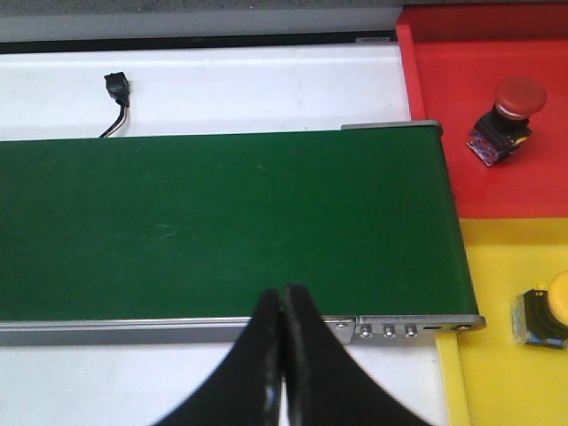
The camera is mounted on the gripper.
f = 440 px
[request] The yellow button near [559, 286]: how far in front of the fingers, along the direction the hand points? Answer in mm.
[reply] The yellow button near [559, 286]: 141 millimeters.
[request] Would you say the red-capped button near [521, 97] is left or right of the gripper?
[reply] For the red-capped button near [521, 97], it's right.
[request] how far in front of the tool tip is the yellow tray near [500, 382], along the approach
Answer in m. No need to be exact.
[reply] Still 0.15 meters.
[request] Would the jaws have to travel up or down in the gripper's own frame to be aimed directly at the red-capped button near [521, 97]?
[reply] It's up in the gripper's frame.
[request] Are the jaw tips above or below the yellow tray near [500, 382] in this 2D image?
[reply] The jaw tips appear above the yellow tray near [500, 382] in the 2D image.
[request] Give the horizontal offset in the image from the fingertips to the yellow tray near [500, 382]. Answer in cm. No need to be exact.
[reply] Roughly 15 centimeters to the right.
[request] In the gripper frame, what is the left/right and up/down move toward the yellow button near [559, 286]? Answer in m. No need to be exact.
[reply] It's 0.17 meters to the right and 0.07 meters down in the gripper's frame.
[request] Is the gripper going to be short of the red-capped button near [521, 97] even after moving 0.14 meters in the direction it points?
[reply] Yes
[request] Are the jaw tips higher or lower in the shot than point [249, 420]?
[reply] In the shot, the jaw tips appear higher than point [249, 420].
